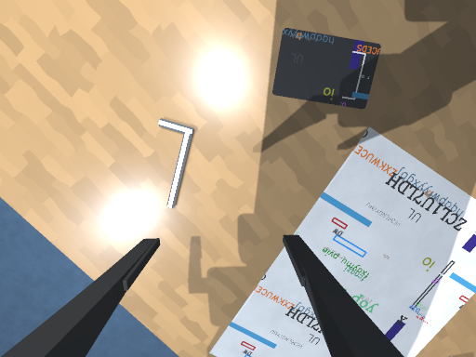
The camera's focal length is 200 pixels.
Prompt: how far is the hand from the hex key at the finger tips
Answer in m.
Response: 0.103 meters.

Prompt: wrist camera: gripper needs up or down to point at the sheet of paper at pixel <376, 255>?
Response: Down.

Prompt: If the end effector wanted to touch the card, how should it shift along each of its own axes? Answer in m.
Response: Right by 0.085 meters, up by 0.110 meters, forward by 0.096 meters.

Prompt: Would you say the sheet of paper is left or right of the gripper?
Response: Right.

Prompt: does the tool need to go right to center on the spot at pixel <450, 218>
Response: Yes.

